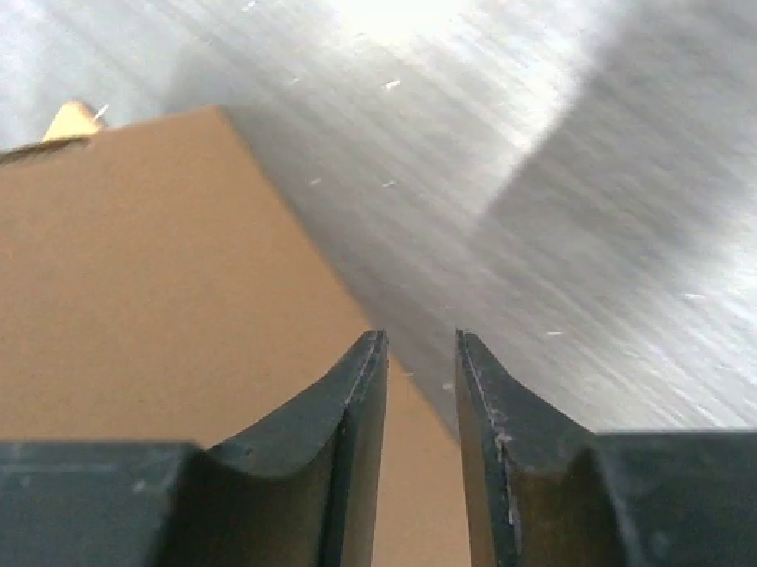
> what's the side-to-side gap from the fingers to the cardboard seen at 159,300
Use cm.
left 7.4
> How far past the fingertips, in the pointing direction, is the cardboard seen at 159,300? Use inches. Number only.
0.6
